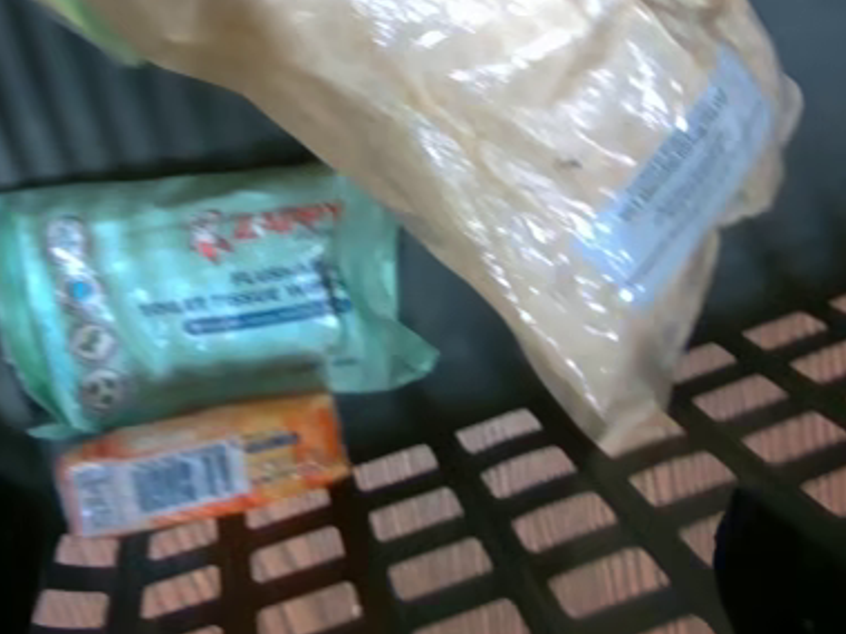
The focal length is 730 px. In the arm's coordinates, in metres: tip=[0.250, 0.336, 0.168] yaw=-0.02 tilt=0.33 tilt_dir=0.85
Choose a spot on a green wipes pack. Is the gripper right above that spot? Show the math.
Green wipes pack: pixel (197, 289)
Where the gripper would land: (277, 285)
Error right in the image ≈ -0.023 m
Error up in the image ≈ -0.001 m
Image right, in the arm's axes = (cos(yaw), sin(yaw)) = (cos(-0.02), sin(-0.02)) = (1.000, -0.020)
Image up, in the arm's axes = (-sin(yaw), cos(yaw)) = (0.020, 1.000)
Move = error right × image right + error up × image up = -0.023 × (1.000, -0.020) + (-0.001) × (0.020, 1.000) = (-0.023, -0.001) m
Goal = tip + move = (0.250, 0.336) + (-0.023, -0.001) = (0.227, 0.335) m
Length of the move = √((-0.023)² + (-0.001)²) = 0.023 m
Lined up (within 0.02 m)? 0.023 ≥ 0.02, so no
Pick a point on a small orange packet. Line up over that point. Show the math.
Small orange packet: pixel (206, 465)
Where the gripper would land: (277, 285)
Error right in the image ≈ -0.022 m
Error up in the image ≈ -0.042 m
Image right, in the arm's axes = (cos(yaw), sin(yaw)) = (cos(-0.02), sin(-0.02)) = (1.000, -0.020)
Image up, in the arm's axes = (-sin(yaw), cos(yaw)) = (0.020, 1.000)
Move = error right × image right + error up × image up = -0.022 × (1.000, -0.020) + (-0.042) × (0.020, 1.000) = (-0.023, -0.042) m
Goal = tip + move = (0.250, 0.336) + (-0.023, -0.042) = (0.227, 0.294) m
Length of the move = √((-0.023)² + (-0.042)²) = 0.048 m
Already lined up (within 0.02 m)? 0.048 ≥ 0.02, so no
